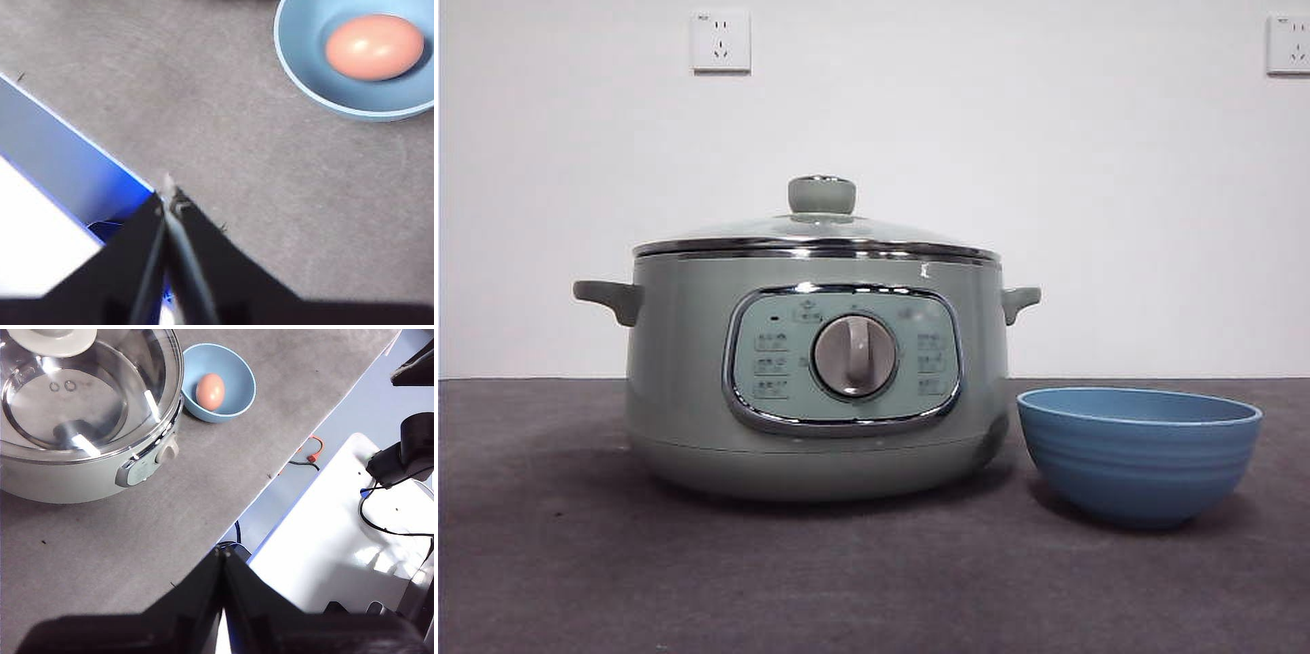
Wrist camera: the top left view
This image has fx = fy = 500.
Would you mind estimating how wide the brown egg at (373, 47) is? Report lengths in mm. 43 mm
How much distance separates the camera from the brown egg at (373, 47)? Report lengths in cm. 32.1 cm
